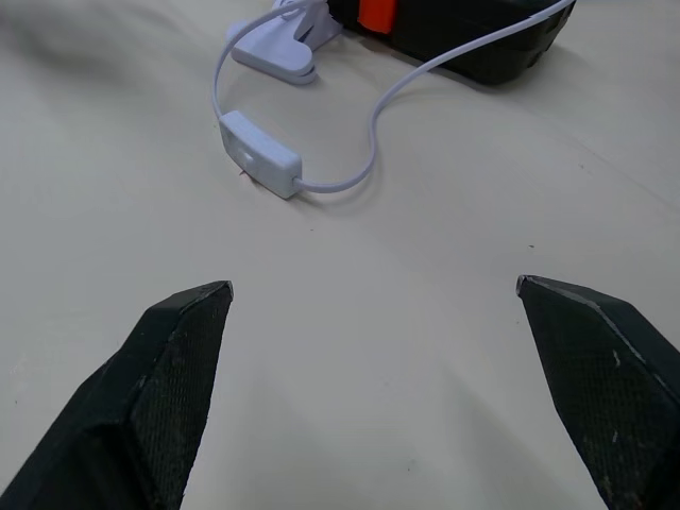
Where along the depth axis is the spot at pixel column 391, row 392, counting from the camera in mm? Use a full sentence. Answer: The estimated depth of the spot at pixel column 391, row 392 from the camera is 163 mm.
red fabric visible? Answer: Nope
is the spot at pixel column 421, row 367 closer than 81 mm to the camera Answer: Nope
